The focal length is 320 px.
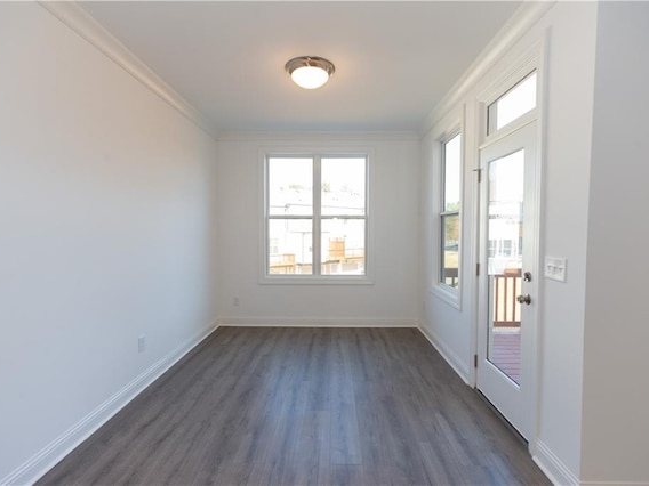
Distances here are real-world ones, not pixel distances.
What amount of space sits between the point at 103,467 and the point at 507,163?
3.22m

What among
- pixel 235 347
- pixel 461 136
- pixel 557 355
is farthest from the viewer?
pixel 235 347

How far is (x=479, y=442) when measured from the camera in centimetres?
205

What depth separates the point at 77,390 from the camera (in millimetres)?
2072

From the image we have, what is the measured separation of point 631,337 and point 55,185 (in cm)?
318

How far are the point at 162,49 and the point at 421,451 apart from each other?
3298 mm

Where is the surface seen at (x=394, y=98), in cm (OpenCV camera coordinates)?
(73, -149, 330)

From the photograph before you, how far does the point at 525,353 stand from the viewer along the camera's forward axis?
2020 millimetres

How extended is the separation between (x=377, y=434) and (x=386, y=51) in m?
2.72

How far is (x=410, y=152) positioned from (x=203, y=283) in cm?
327

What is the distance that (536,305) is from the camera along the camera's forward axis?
1.88 meters

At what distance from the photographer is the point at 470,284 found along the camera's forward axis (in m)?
2.82

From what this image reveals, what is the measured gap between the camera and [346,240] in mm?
4647

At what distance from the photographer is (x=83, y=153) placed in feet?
6.94

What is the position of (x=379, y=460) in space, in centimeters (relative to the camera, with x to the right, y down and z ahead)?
(33, 129, 190)

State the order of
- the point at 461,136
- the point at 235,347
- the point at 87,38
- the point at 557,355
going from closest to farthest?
the point at 557,355 < the point at 87,38 < the point at 461,136 < the point at 235,347

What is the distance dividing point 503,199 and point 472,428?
1.64 meters

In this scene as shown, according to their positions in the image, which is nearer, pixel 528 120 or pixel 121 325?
pixel 528 120

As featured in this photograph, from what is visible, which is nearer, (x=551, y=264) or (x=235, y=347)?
(x=551, y=264)

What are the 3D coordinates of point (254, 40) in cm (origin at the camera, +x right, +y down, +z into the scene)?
(-49, -143, 228)

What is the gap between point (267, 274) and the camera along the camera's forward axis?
4.65m

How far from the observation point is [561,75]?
1705 mm

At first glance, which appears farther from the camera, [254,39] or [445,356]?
[445,356]
